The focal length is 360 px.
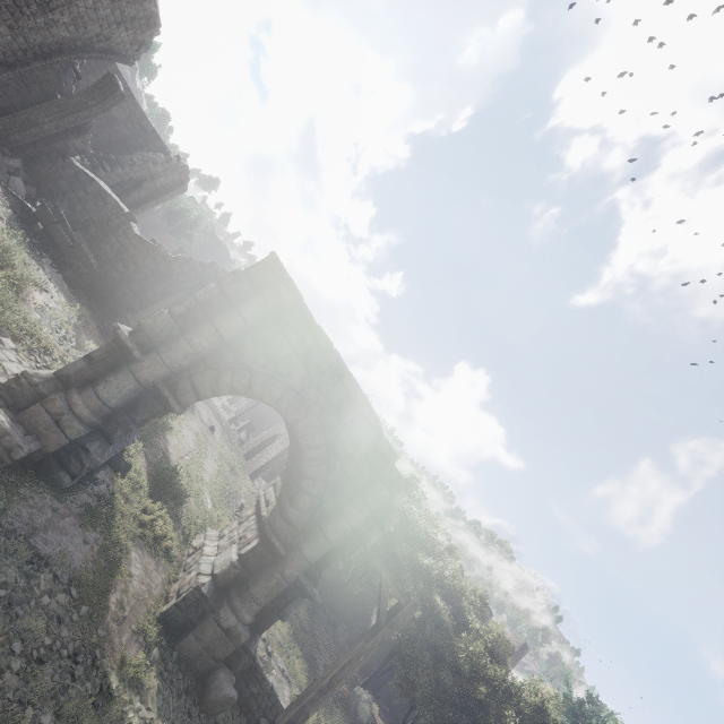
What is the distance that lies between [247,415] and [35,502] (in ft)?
181

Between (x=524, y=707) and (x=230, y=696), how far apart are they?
15348mm

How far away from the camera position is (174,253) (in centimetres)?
2895

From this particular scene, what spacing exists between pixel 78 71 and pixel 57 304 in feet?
39.7

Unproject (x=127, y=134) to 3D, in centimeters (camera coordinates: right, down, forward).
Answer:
(-1599, -1553, 2466)

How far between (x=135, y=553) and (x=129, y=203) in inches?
968

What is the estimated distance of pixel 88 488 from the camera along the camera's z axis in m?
7.86

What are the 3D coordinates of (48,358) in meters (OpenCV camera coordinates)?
(-7.95, -0.10, 9.16)

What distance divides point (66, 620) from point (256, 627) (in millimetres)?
4183

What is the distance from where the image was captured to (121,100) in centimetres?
1555

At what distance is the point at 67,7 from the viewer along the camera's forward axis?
36.7 ft

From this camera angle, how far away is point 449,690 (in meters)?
15.4

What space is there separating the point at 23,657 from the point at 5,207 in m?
14.1

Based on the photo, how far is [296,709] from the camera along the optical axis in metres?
6.90

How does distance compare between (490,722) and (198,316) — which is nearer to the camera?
(198,316)

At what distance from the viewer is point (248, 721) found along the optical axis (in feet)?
28.1

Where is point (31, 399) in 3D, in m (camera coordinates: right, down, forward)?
(-6.44, 0.74, 7.05)

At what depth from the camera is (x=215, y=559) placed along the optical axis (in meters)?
8.95

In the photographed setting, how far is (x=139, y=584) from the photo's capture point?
7684 millimetres

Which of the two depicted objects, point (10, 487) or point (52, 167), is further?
point (52, 167)

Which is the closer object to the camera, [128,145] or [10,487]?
[10,487]

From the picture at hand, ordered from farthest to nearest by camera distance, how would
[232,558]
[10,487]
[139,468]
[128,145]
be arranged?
[128,145]
[139,468]
[232,558]
[10,487]

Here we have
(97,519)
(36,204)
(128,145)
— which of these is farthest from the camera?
(128,145)
